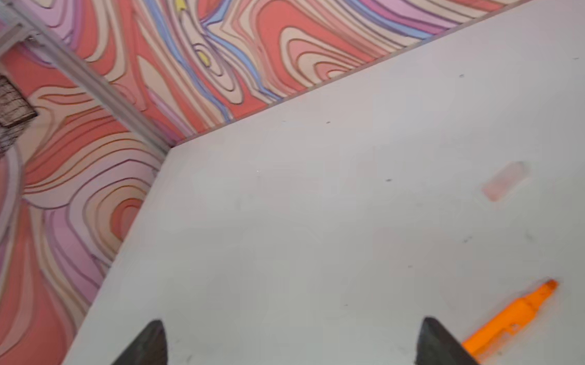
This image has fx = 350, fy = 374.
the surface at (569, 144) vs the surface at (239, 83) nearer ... The surface at (569, 144).
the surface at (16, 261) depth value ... 61.5 cm.
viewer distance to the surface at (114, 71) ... 73.4 cm.
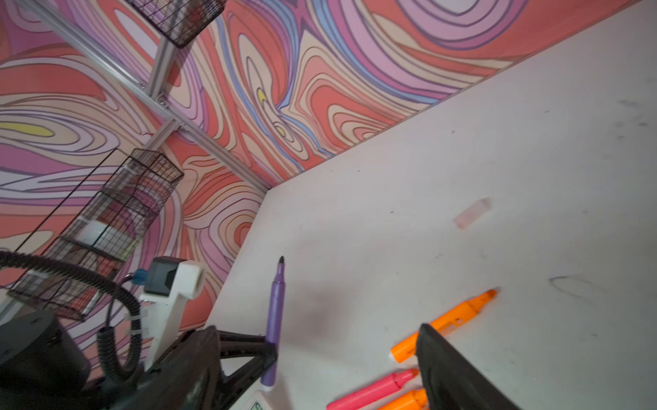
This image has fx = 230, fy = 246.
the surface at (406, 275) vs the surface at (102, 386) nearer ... The surface at (102, 386).
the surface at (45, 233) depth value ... 49.0 cm.
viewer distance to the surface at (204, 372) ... 7.9 cm.
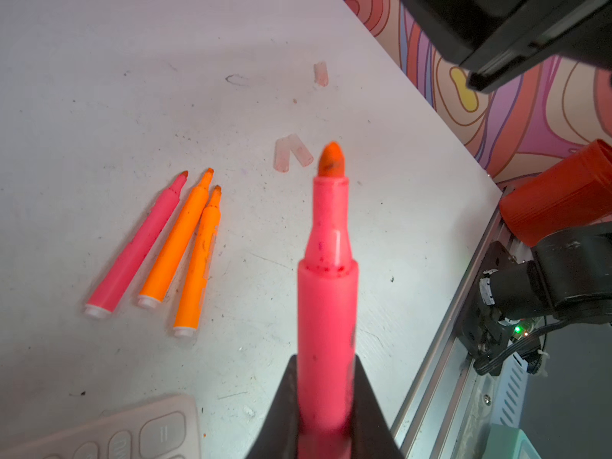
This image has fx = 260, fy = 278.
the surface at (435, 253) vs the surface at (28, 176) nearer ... The surface at (28, 176).
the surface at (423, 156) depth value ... 42.4 cm.
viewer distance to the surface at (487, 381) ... 28.7 cm.
